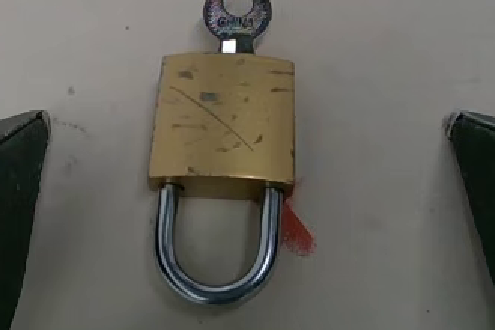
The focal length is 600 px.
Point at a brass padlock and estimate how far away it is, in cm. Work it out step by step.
Location: (224, 101)
Edges: (152, 143), (294, 143)
Apparent size = 294 - 152 = 142 px
Actual size ≈ 2.2 cm
Depth = focal length × actual size / apparent size = 600 × 2.2 / 142 = 9.3 cm
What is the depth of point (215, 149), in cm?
9.3
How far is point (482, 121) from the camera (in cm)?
8.7
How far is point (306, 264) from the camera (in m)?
0.094
